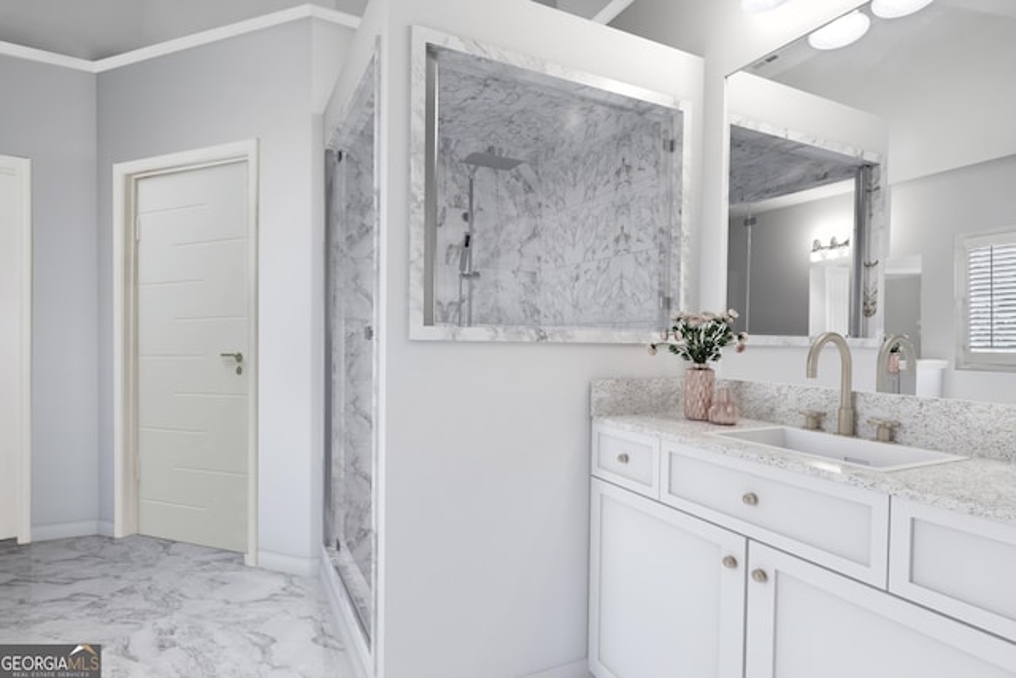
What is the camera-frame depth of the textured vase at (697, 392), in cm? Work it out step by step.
Opposite edges: (701, 364), (696, 421)
True size parallel to the image plane ≈ 19.3 cm
Size in the image = sqrt((701 - 696)^2 + (421 - 364)^2) = 57 px
Focal length ≈ 570 px
Depth = focal length * true size / size in the image = 570 * 19.3 / 57 = 193.0 cm
